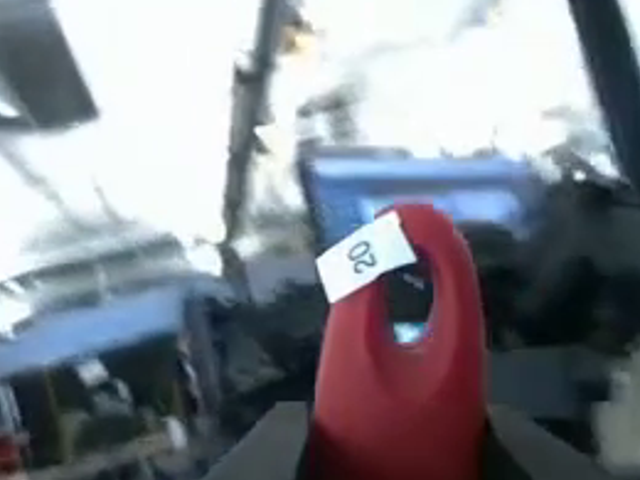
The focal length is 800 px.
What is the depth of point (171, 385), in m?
4.768
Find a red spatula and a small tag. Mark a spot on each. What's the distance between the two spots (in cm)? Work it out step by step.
Red spatula: pixel (400, 392), depth ~ 9.4 cm
Small tag: pixel (372, 252), depth ~ 10.1 cm
Difference across the image ~ 1.7 cm
Depth difference = 10.1 - 9.4 = 0.7 cm
Straight-line distance = sqrt(difference across the image**2 + depth difference**2) = sqrt(1.7**2 + 0.7**2) = 1.8 cm
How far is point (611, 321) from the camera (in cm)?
39.1
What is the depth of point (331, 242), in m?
0.944
